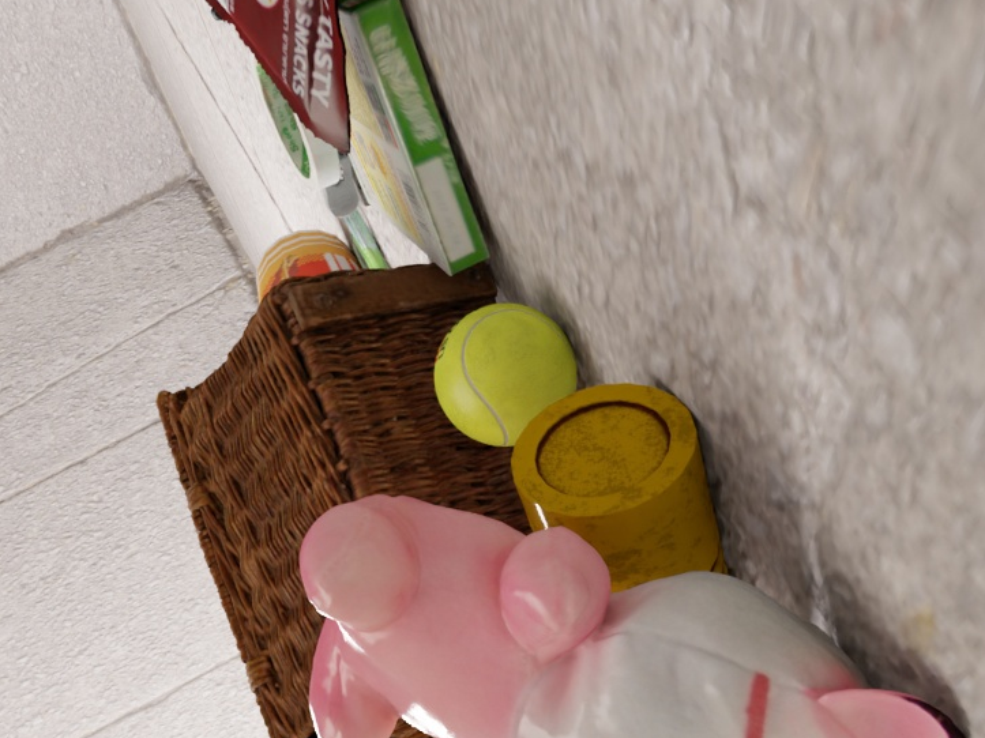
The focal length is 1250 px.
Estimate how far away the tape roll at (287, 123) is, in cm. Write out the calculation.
Endpoints: (256, 78), (344, 177)
Real span ≈ 8.1 cm
Span in pixels = √((344 - 256)² + (177 - 78)²) = 132 px
Distance = focal length × real span / span in pixels = 1250 × 8.1 / 132 = 76.7 cm
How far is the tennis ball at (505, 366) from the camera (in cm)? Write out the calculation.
Endpoints: (448, 419), (557, 323)
Real span ≈ 6.7 cm
Span in pixels = √((557 - 448)² + (419 - 323)²) = 145 px
Distance = focal length × real span / span in pixels = 1250 × 6.7 / 145 = 57.8 cm
